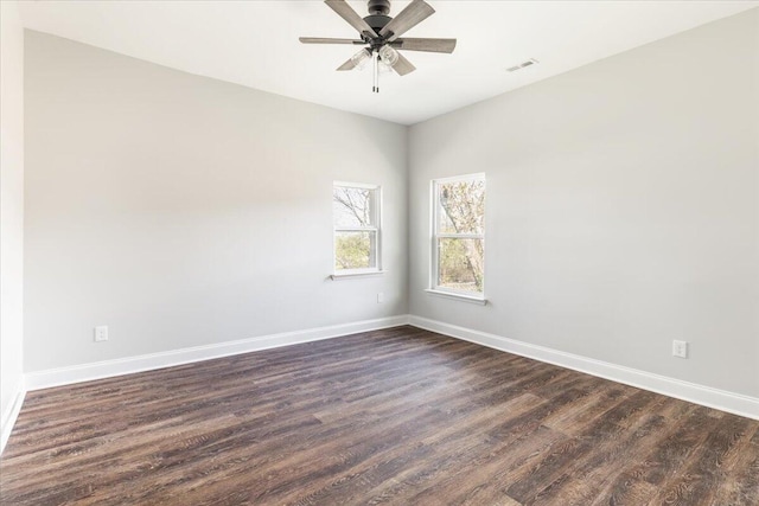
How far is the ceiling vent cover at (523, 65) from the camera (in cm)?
345.3
